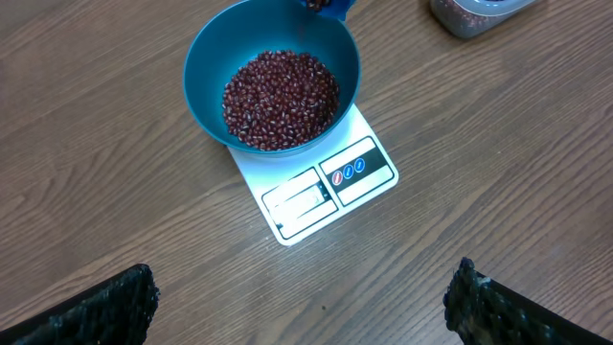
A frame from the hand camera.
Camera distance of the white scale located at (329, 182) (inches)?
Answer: The white scale located at (329, 182) lies at roughly 13.5 in from the camera.
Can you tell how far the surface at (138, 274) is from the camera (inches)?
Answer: In this image, the depth of the surface at (138, 274) is roughly 3.4 in.
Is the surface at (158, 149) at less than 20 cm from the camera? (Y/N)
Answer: N
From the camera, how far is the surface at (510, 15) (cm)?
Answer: The distance from the camera to the surface at (510, 15) is 37.0 cm.
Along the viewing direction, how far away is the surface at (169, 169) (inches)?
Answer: Seen from the camera, the surface at (169, 169) lies at a depth of 14.8 in.
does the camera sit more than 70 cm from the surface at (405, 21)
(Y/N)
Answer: N
